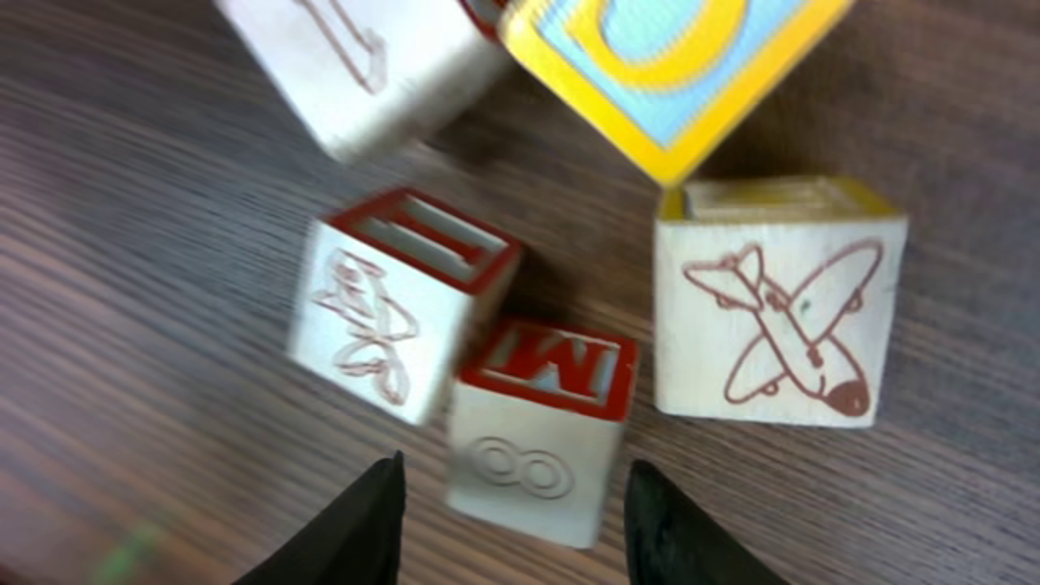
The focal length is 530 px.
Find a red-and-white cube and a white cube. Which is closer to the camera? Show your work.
Red-and-white cube: pixel (543, 387), depth ≈ 9.1 cm
White cube: pixel (777, 249), depth ≈ 6.6 cm
Compare the depths: 6.6 < 9.1
Closer to the camera: white cube
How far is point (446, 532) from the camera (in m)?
0.15
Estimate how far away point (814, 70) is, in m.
0.08
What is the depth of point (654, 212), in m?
0.10
